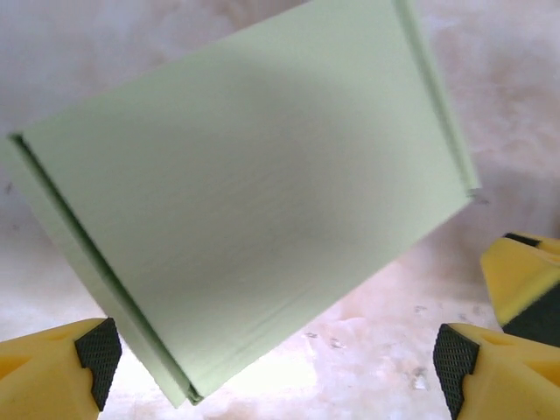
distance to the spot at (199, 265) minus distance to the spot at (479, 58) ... -9.2 cm
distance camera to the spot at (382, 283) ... 18.8 cm
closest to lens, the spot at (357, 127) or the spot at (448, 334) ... the spot at (448, 334)
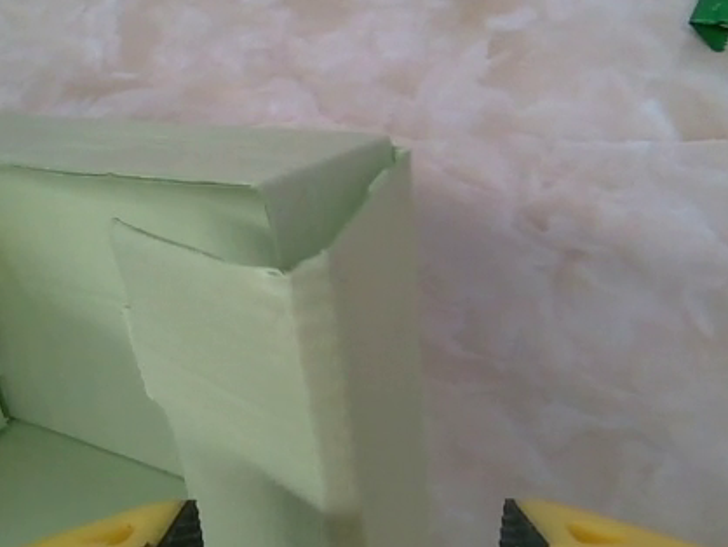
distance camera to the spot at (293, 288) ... 8.5 cm
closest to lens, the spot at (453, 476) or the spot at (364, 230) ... the spot at (364, 230)
